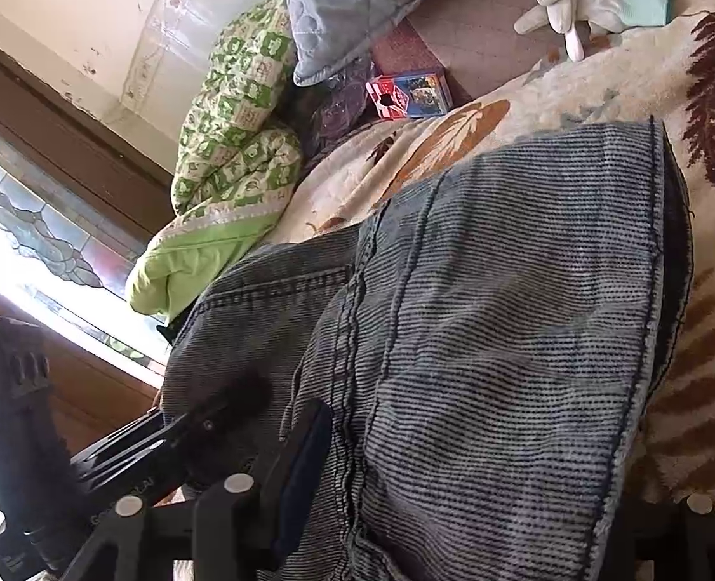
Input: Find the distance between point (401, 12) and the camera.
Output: Roughly 320 millimeters.
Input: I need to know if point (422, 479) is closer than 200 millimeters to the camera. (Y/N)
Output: Y
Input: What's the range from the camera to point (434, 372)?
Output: 96 millimeters.
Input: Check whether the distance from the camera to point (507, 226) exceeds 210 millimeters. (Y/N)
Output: N
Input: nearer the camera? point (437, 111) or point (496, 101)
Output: Point (496, 101) is nearer the lens.
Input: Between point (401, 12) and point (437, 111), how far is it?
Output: It's about 144 millimeters.
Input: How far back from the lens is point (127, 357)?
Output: The camera is 970 millimeters from point (127, 357).
